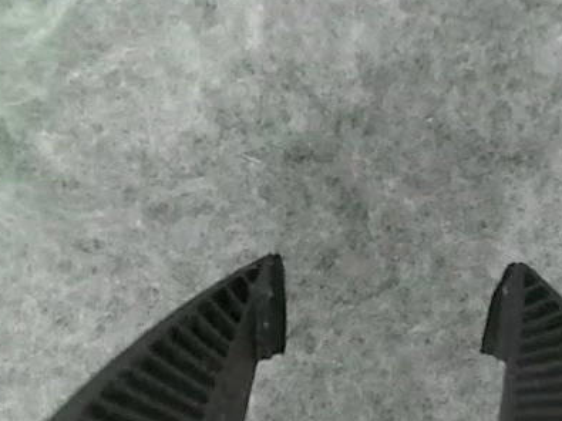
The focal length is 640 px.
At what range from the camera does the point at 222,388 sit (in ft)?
0.321

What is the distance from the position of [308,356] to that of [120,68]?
75 mm

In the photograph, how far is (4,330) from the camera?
0.146 m

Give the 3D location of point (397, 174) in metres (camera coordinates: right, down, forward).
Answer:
(0.026, -0.008, 0.142)

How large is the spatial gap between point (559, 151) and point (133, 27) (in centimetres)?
9.9

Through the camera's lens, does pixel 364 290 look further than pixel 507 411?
Yes

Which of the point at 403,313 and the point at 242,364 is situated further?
the point at 403,313

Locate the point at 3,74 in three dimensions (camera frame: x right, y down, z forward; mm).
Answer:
(-59, -29, 141)

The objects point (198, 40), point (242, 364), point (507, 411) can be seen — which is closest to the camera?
point (507, 411)

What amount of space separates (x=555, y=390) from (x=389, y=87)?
7.4 cm

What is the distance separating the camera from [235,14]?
0.457ft

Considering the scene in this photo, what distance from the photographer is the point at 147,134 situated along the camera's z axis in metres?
0.142

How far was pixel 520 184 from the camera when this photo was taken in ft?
0.464

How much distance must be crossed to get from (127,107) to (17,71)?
0.94 inches

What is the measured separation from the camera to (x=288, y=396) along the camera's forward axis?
0.146 meters

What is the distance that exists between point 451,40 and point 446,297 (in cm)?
5.8

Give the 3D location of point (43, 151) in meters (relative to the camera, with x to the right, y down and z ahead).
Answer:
(-0.051, -0.013, 0.143)

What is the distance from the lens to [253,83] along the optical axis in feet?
0.462

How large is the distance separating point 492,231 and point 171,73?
80 mm

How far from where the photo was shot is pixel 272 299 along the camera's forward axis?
4.72 inches

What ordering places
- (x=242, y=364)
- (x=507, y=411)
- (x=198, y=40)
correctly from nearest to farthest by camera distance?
1. (x=507, y=411)
2. (x=242, y=364)
3. (x=198, y=40)

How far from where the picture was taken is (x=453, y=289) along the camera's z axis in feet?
0.472

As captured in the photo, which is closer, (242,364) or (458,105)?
(242,364)
